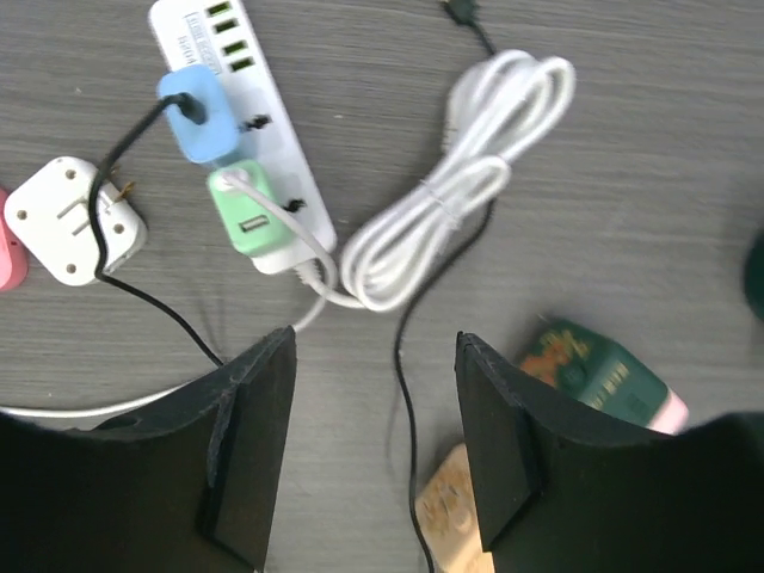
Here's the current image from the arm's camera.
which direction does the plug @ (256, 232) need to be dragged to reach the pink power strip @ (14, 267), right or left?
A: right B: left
B
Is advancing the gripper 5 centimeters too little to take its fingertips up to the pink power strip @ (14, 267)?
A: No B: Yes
B
